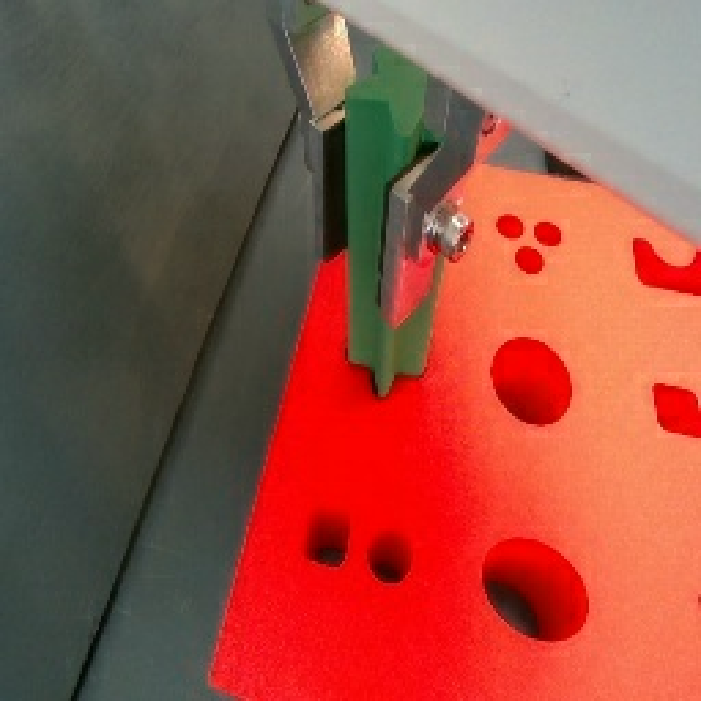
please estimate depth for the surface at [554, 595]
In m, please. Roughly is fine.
0.17 m.
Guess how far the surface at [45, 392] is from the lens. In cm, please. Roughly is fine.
19 cm.
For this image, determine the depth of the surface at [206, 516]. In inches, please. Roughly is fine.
9 in.
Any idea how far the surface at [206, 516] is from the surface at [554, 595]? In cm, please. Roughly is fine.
16 cm.
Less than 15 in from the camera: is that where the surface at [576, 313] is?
Yes.
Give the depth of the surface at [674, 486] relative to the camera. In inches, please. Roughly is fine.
7 in.
